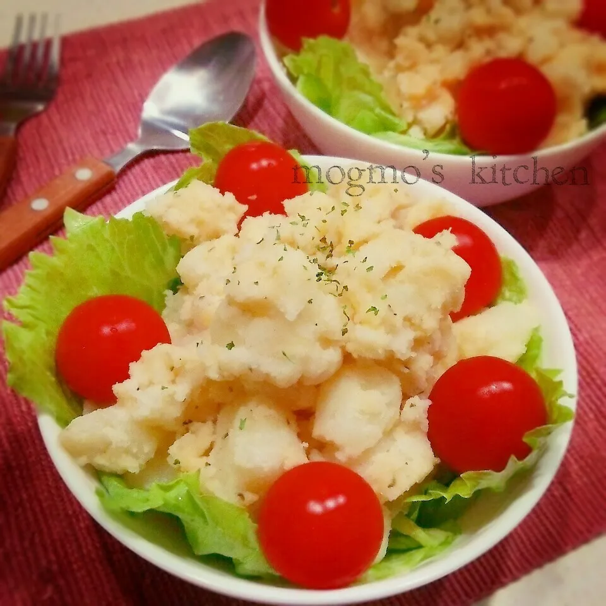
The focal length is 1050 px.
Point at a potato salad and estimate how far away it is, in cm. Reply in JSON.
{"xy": [289, 362], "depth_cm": 23.0}
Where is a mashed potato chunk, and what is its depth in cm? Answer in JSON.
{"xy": [250, 451], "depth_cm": 23.1}
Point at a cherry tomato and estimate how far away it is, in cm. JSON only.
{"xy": [320, 526], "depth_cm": 22.4}
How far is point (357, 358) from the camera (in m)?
0.239
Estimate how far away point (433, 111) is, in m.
0.330
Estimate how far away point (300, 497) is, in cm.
22.6
